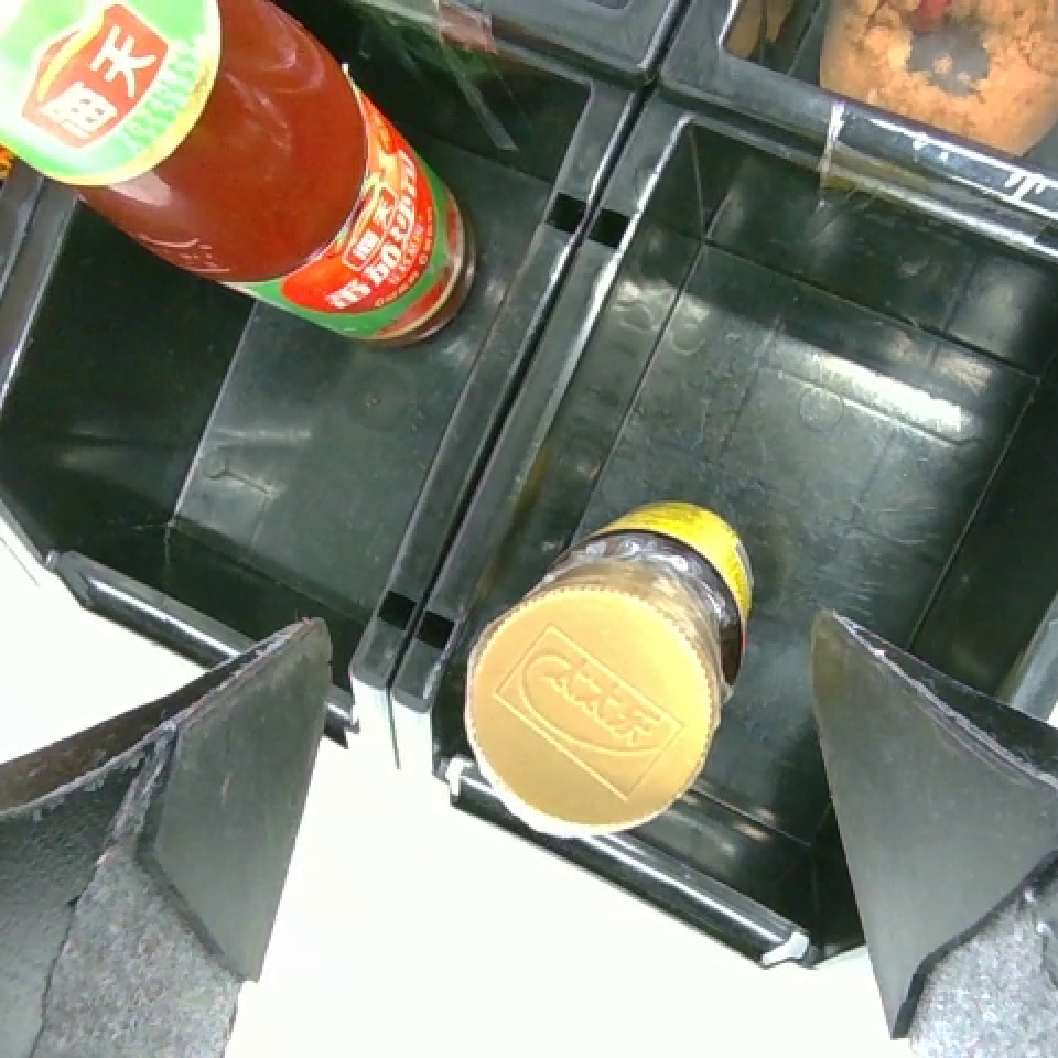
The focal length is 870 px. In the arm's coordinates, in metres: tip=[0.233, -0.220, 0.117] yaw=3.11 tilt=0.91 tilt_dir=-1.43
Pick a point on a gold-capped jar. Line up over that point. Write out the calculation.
Gold-capped jar: at (594, 695)
Going straight down, the gripper lands at: (567, 639)
Gap right in the picture ≈ 0.014 m
Gap up in the picture ≈ -0.001 m
Picture right, in the arm's axes = (cos(yaw), sin(yaw)) = (cos(3.11), sin(3.11)) = (-1.000, 0.032)
Picture up, in the arm's axes = (-sin(yaw), cos(yaw)) = (-0.032, -1.000)
Move = gap right · picture right + gap up · picture up = 0.014 · (-1.000, 0.032) + (-0.001) · (-0.032, -1.000) = (-0.014, 0.001) m
New position = tip + move = (0.233, -0.220) + (-0.014, 0.001) = (0.219, -0.219) m
Length of the move = √((-0.014)² + 0.001²) = 0.014 m
Already lined up (within 0.02 m)? 0.014 < 0.02, so yes
